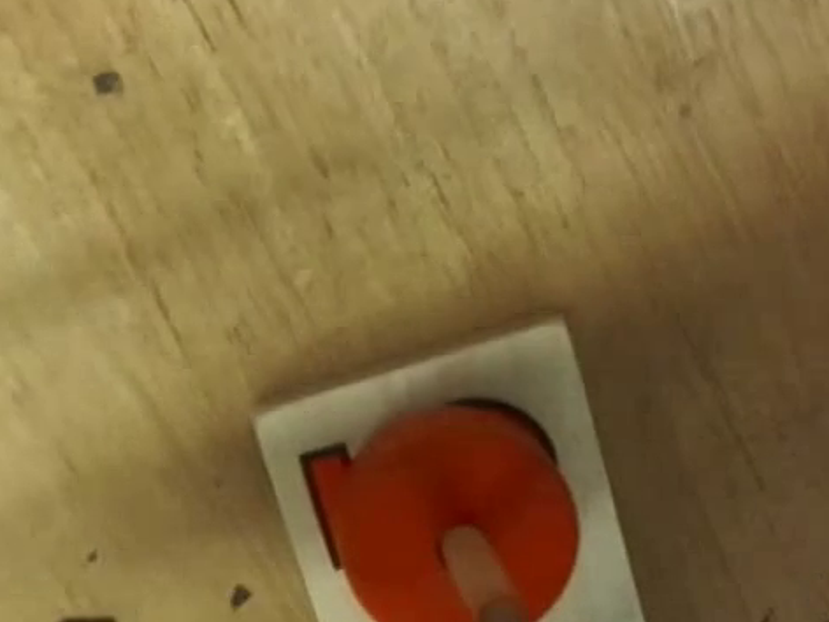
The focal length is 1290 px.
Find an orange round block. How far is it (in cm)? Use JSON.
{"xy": [450, 470], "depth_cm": 20.8}
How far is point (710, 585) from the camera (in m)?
0.231
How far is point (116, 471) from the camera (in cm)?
23.0
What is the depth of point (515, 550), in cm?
20.8
